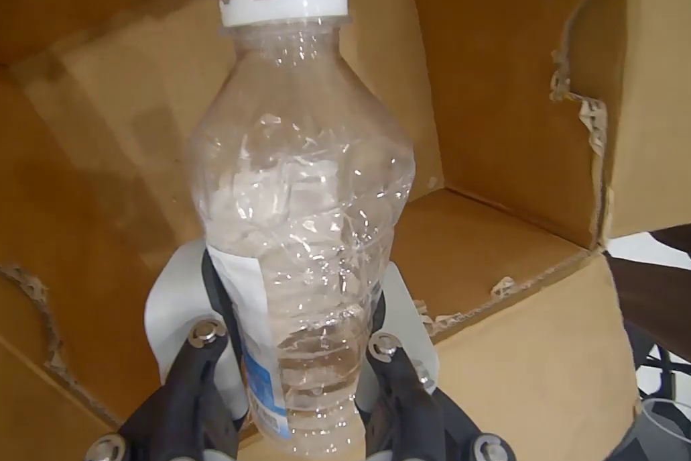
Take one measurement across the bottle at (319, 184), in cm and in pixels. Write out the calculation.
Actual size ≈ 6.1 cm
Edges: (191, 184), (411, 184)
Size in the image = 411 − 191 = 220 px
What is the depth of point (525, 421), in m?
0.186
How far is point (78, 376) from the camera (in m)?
0.151
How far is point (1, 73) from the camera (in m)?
0.185
